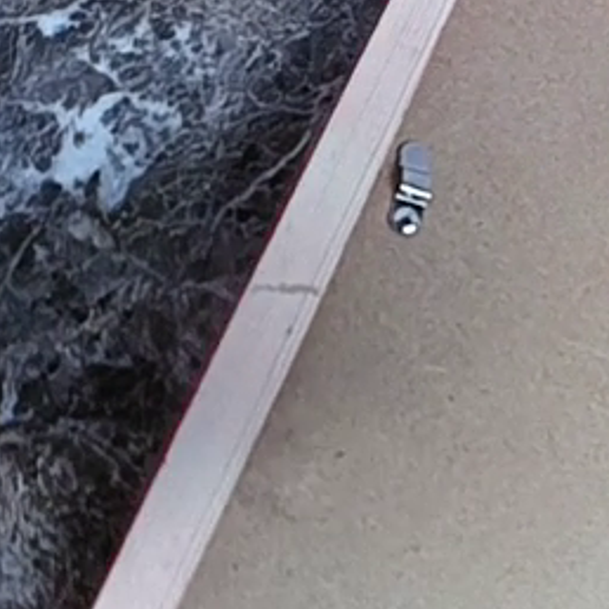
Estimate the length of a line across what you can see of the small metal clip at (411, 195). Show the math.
Actual size ≈ 2.4 cm
Edge pixels: (406, 235), (418, 144)
Size in the image = √((418 − 406)² + (235 − 144)²) = 92 px
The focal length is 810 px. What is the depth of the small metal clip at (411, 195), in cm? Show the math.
Distance from the camera = focal length × actual size ÷ size in the image = 810 × 2.4 ÷ 92 = 21.1 cm
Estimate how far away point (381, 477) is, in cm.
18.7
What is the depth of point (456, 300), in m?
0.197
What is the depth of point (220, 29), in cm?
19.8
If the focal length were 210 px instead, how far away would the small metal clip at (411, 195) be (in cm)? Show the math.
Distance from the camera = focal length × actual size ÷ size in the image = 210 × 2.4 ÷ 92 = 5.5 cm
